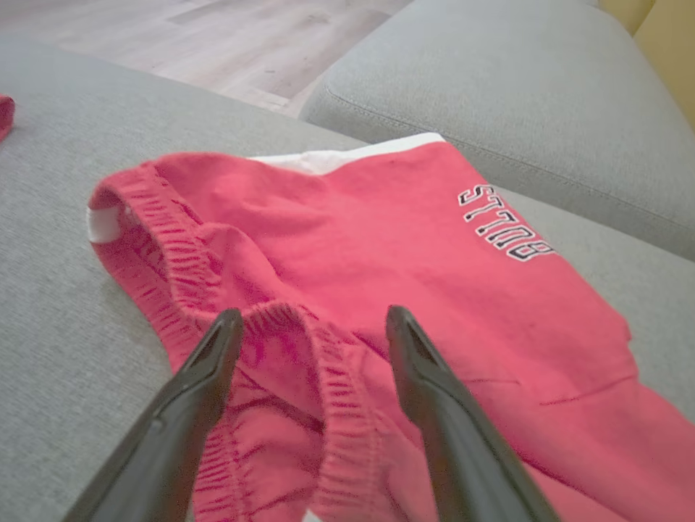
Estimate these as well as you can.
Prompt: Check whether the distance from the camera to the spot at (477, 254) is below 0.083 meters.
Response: No

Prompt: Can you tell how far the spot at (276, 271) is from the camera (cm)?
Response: Looks like 16.6 centimeters.

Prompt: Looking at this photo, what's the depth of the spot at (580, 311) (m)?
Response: About 0.170 meters.

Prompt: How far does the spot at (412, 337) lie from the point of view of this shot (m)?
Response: Somewhere near 0.096 meters.

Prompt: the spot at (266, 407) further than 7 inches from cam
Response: No

